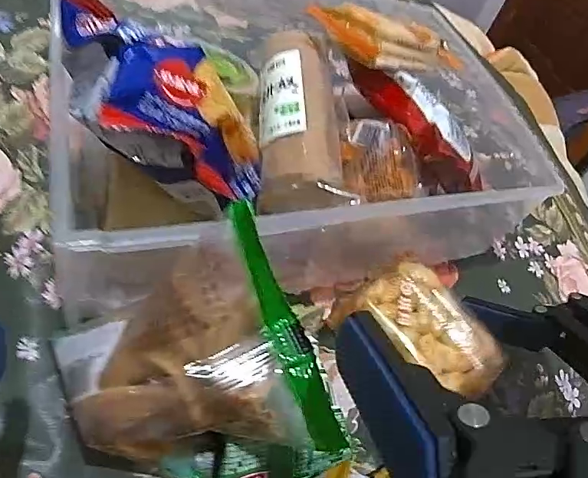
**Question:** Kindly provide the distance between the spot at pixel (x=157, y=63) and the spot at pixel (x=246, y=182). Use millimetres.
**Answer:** 52

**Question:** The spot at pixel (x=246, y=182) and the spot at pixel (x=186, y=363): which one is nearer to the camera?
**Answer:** spot at pixel (x=186, y=363)

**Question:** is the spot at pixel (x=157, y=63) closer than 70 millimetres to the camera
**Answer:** nope

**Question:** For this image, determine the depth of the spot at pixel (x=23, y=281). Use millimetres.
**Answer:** 180

